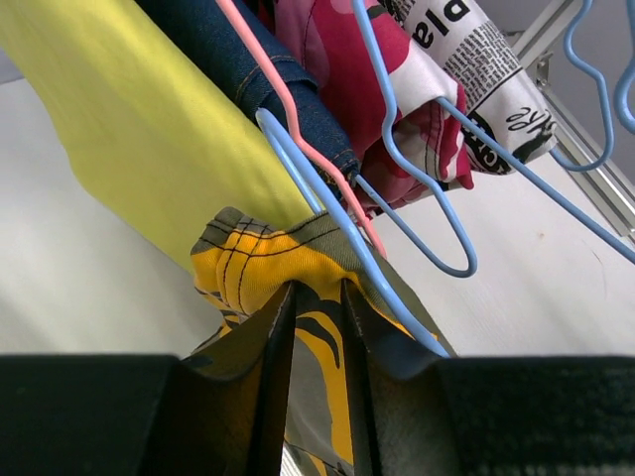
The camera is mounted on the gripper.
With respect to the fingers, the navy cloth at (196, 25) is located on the left.
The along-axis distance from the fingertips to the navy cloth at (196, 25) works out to 14 cm.
